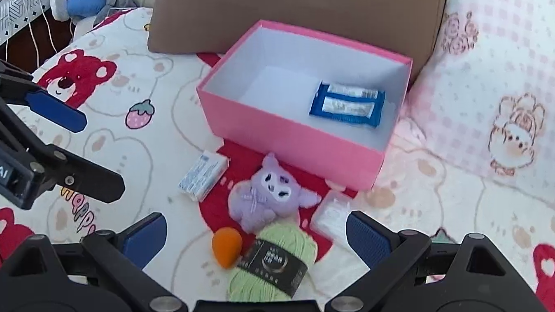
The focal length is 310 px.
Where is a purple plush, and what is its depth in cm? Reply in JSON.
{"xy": [273, 193], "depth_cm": 40.9}
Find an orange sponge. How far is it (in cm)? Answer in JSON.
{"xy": [227, 241], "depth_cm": 37.6}
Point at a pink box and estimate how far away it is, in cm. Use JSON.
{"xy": [257, 94], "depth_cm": 57.3}
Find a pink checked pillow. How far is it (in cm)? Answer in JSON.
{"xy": [497, 102], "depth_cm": 37.0}
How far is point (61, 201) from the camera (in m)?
0.45
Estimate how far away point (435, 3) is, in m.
0.40
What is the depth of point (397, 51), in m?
0.47
